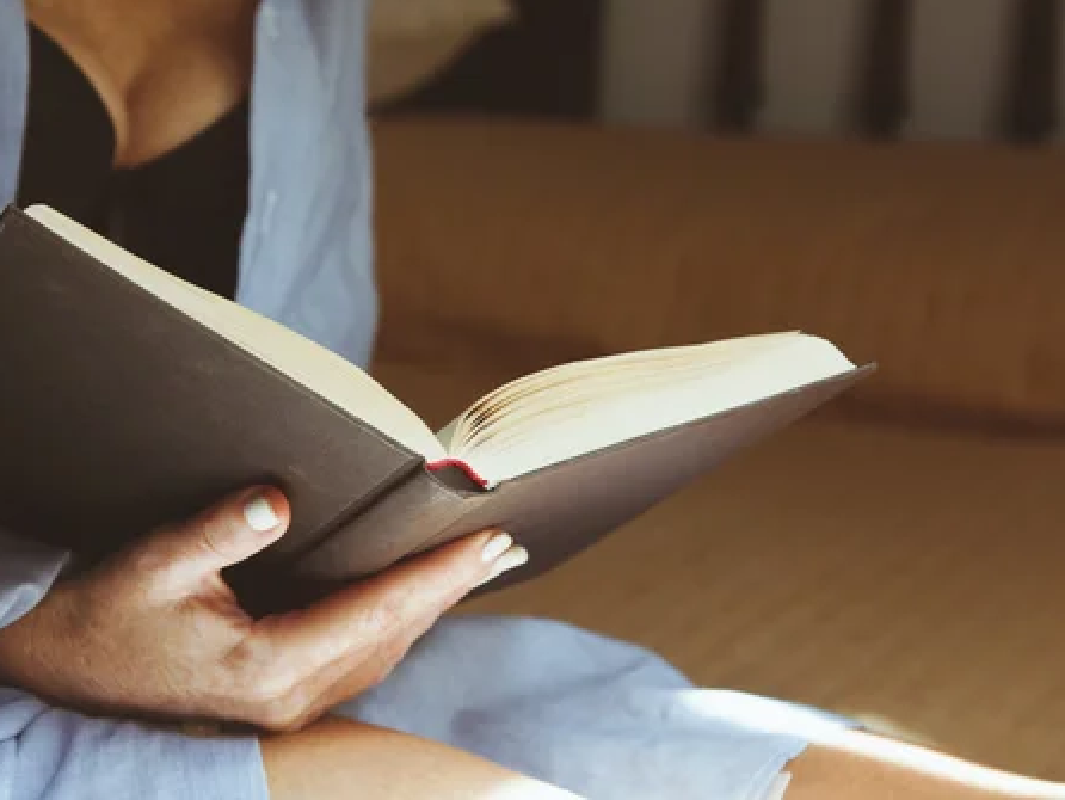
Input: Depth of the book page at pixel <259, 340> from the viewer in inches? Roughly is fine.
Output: 26 inches
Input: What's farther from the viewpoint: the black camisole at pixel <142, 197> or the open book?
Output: the black camisole
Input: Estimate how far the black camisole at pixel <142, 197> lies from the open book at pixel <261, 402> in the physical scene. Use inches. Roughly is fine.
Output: 13 inches
